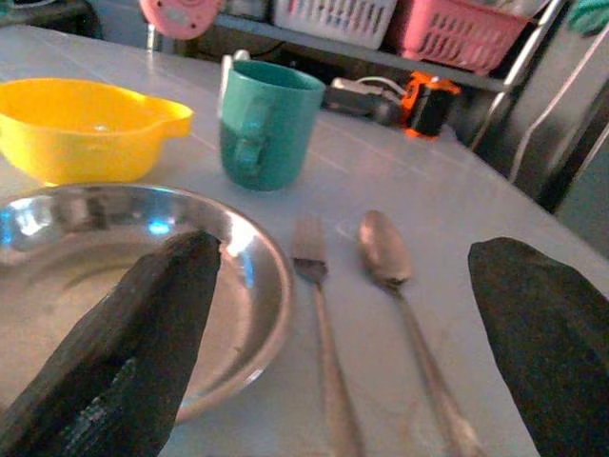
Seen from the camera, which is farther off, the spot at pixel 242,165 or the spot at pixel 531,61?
The spot at pixel 531,61
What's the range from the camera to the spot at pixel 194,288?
Approx. 8.2 centimetres
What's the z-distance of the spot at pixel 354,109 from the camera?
Approx. 62.1 centimetres
